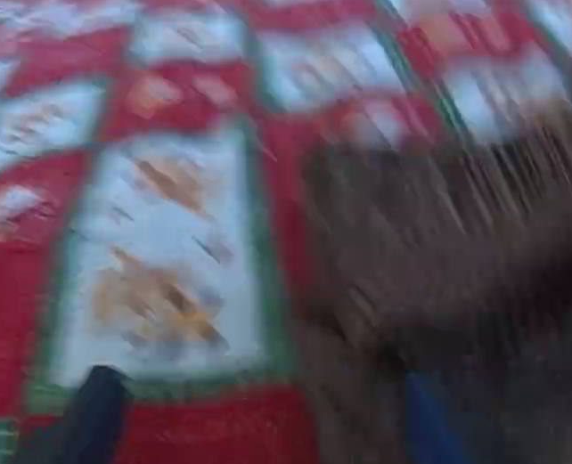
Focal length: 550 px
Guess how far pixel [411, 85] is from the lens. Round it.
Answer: Close to 25 cm.
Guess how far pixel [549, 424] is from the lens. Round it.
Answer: Close to 11 cm.
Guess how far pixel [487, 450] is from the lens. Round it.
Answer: Close to 8 cm.
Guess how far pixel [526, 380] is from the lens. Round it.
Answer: Close to 12 cm.
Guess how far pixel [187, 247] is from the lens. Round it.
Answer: Close to 19 cm.
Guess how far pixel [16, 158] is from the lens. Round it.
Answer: Close to 26 cm.
